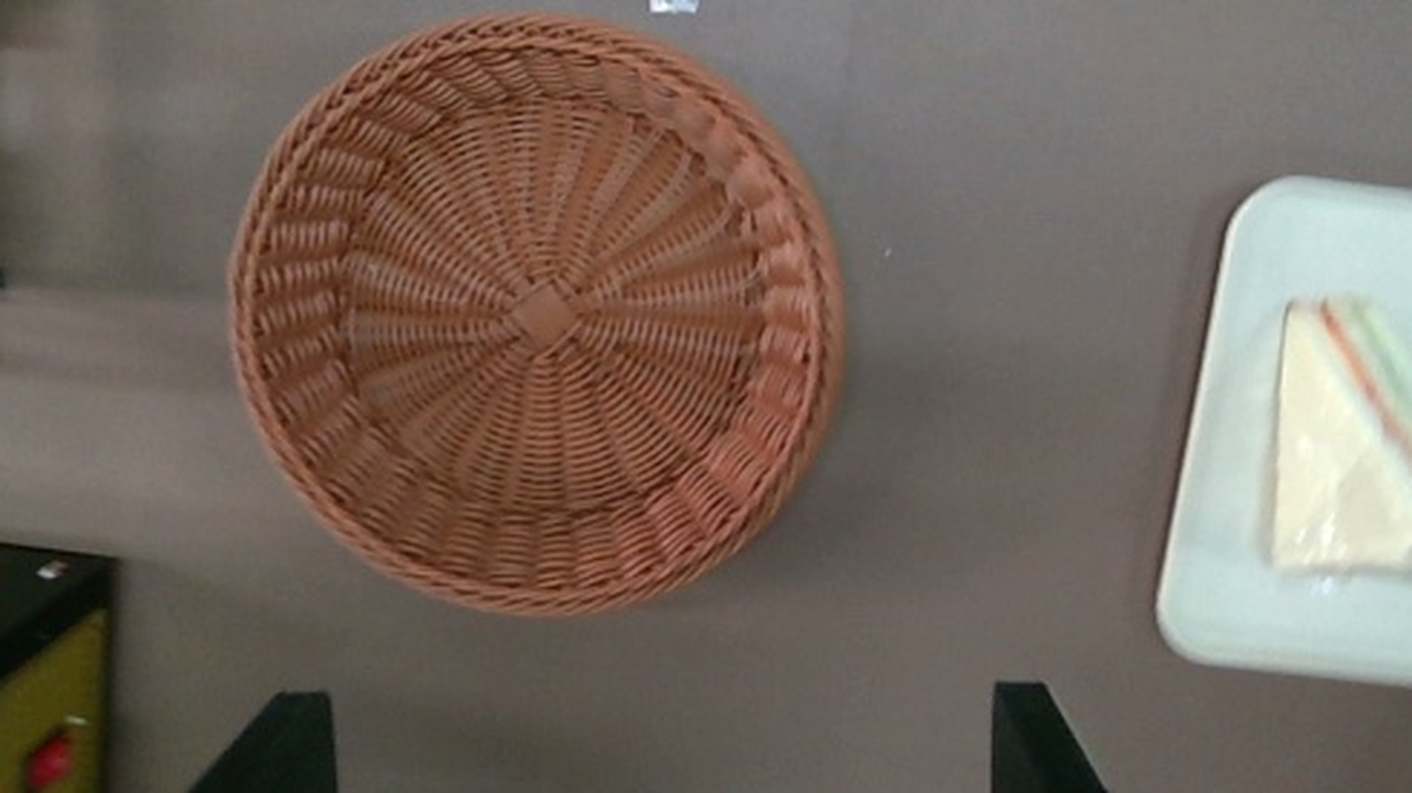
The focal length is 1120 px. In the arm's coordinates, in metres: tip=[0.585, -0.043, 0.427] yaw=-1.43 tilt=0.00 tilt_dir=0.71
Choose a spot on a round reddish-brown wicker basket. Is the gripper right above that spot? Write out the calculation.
Round reddish-brown wicker basket: pixel (536, 308)
Going straight down, the gripper lands at: (711, 265)
Error right in the picture ≈ -0.090 m
Error up in the picture ≈ -0.022 m
Picture right, in the arm's axes = (cos(yaw), sin(yaw)) = (cos(-1.43), sin(-1.43)) = (0.140, -0.990)
Picture up, in the arm's axes = (-sin(yaw), cos(yaw)) = (0.990, 0.140)
Move = error right · picture right + error up · picture up = -0.090 · (0.140, -0.990) + (-0.022) · (0.990, 0.140) = (-0.034, 0.086) m
New position = tip + move = (0.585, -0.043) + (-0.034, 0.086) = (0.551, 0.043) m
Distance to move = √((-0.034)² + 0.086²) = 0.092 m
Lined up (within 0.02 m)? 0.092 ≥ 0.02, so no
